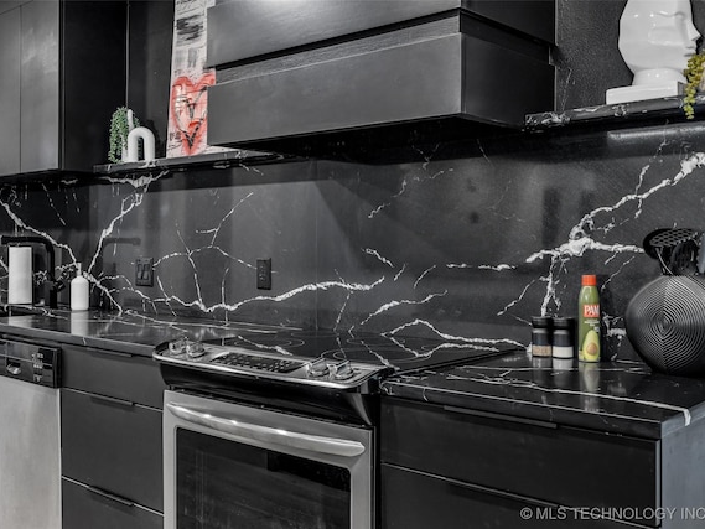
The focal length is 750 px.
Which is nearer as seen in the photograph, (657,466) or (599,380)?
(657,466)

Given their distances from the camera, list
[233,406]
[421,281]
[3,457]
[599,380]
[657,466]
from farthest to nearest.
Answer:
[3,457]
[421,281]
[233,406]
[599,380]
[657,466]

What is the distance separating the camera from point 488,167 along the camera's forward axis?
2222 mm

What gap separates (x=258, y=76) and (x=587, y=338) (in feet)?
3.93

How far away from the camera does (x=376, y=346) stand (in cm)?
221

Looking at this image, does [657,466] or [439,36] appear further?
[439,36]

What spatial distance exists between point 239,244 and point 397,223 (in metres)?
0.77

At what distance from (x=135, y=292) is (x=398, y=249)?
147 centimetres

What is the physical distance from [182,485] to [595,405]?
1271mm

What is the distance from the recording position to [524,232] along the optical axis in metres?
2.15

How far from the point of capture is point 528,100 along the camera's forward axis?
1994 millimetres

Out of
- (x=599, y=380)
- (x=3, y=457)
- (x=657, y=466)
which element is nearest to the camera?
(x=657, y=466)

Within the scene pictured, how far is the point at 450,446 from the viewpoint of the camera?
155 cm

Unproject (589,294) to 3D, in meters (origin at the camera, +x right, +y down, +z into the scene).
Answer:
(0.62, 0.08, 1.96)

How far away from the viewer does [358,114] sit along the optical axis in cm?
198

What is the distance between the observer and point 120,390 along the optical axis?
2.39 meters

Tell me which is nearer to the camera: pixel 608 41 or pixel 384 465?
pixel 384 465

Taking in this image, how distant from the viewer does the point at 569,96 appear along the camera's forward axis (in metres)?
2.08

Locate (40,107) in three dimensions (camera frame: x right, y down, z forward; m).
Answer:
(-1.37, -0.69, 3.29)

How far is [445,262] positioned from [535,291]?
0.31 metres

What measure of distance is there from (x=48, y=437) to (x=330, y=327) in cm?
107

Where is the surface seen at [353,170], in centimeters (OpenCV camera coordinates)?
(0, -32, 257)

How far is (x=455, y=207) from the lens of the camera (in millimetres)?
2292
